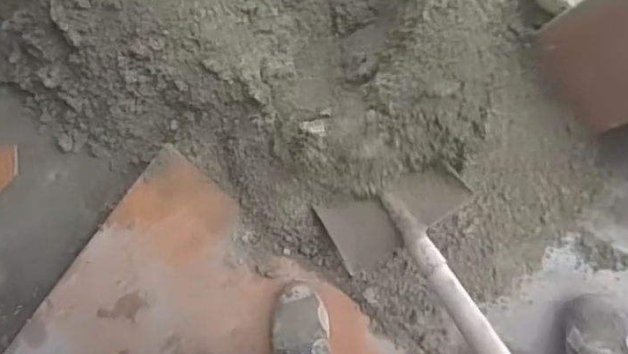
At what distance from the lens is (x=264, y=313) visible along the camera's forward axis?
3.413 ft

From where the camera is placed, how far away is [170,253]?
104.4cm

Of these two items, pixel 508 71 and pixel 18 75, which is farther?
pixel 18 75

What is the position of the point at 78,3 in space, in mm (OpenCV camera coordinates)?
(-373, -274, 881)

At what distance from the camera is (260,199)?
3.318ft

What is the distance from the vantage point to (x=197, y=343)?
3.488 ft

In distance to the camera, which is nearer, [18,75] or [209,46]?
[209,46]

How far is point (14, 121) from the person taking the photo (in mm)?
1080

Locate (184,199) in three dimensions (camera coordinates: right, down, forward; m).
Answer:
(-0.234, 0.041, 1.028)

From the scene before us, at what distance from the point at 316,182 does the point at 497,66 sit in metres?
0.33

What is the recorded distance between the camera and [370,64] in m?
0.94

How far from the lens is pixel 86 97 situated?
1021 millimetres

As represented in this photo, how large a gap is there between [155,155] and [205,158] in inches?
3.58

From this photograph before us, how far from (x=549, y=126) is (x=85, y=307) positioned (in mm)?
866

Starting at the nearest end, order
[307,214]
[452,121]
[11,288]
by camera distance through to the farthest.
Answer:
1. [452,121]
2. [307,214]
3. [11,288]

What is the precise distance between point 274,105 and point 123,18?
10.99 inches

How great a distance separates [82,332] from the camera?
1060 mm

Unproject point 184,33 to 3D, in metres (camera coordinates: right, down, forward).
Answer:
(-0.212, -0.232, 0.927)

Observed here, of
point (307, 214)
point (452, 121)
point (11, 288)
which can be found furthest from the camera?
point (11, 288)

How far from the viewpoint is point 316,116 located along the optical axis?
2.955 feet

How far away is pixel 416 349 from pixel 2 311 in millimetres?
804

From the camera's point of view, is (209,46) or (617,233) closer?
(209,46)

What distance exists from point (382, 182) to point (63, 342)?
2.184ft
